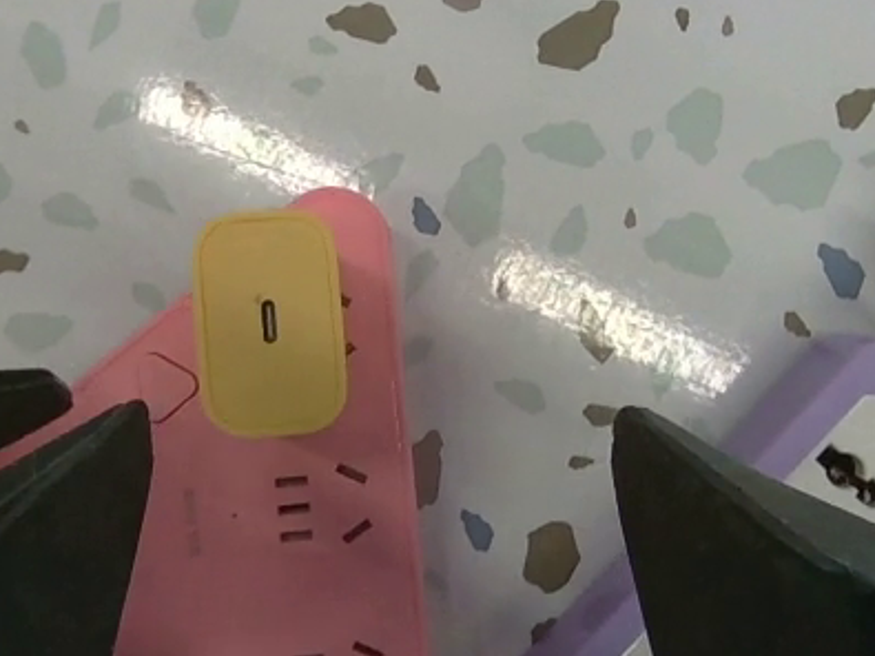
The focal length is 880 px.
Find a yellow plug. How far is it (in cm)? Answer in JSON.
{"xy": [269, 315], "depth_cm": 16.3}
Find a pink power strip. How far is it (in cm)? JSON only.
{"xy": [273, 632], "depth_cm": 20.2}
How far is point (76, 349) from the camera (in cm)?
24.6
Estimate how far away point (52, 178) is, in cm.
24.9
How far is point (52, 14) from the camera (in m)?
0.250
